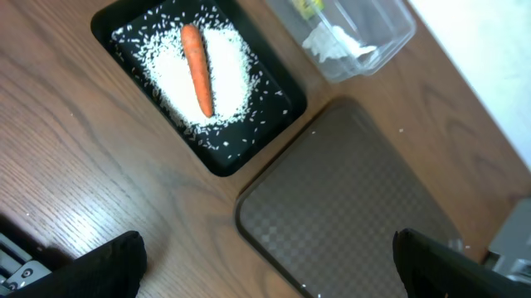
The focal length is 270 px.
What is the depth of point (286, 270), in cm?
43.8
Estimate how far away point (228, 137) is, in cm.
41.7
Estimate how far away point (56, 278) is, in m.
0.064
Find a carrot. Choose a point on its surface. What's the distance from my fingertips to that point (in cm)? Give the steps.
Where the fingertips would meet: at (264, 244), depth ~ 9.5 cm
Carrot: at (191, 36), depth ~ 38.0 cm
Forward = object depth - fingertip depth = 38.0 - 9.5 = 28.5 cm
Right of the fingertips ~ -10.7 cm
Down from the fingertips ~ -19.5 cm
Total distance = sqrt(forward**2 + right**2 + down**2) = sqrt(28.5**2 + (-10.7)**2 + (-19.5)**2) = 36.2 cm
